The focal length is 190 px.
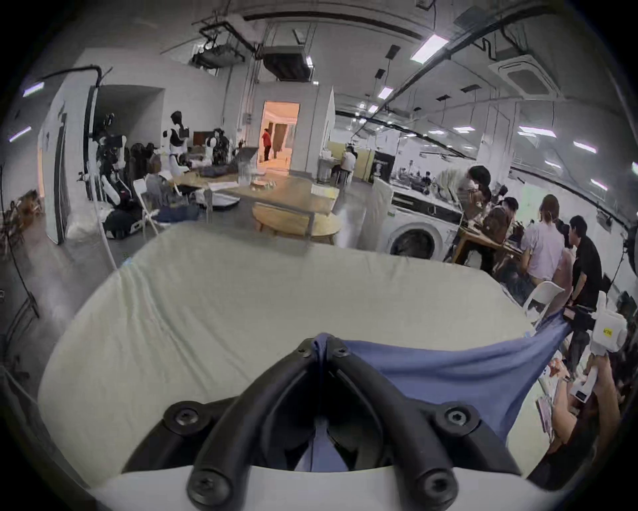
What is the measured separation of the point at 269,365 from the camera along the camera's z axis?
0.359 meters

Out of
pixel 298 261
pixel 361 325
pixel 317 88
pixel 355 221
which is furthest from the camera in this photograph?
pixel 317 88

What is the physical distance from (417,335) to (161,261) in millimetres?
907

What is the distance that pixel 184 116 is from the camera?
2.892 metres

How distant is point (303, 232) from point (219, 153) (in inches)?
77.45

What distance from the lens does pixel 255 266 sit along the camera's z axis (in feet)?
2.139

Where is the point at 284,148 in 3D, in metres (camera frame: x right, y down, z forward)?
(-1.109, -3.428, 5.383)

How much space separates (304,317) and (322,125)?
233.41 inches

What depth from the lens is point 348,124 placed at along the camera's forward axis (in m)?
6.185

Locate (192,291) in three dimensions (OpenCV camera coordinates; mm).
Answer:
(-379, 105, 478)

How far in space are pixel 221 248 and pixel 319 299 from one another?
17.70 inches

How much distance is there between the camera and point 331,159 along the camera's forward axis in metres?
5.523

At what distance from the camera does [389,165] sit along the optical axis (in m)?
6.371

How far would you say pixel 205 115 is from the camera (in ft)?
11.400

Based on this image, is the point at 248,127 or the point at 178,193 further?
the point at 248,127

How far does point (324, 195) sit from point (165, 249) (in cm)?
84.6

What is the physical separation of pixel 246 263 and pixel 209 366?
1.313 ft

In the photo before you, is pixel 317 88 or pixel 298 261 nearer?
pixel 298 261

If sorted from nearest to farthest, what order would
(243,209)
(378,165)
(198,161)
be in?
(198,161)
(243,209)
(378,165)

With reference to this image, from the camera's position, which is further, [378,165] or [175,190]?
[378,165]

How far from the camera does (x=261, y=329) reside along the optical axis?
43.7 cm

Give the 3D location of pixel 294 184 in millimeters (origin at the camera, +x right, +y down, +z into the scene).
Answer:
(-156, -445, 1118)

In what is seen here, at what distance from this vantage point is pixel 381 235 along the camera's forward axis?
1208mm
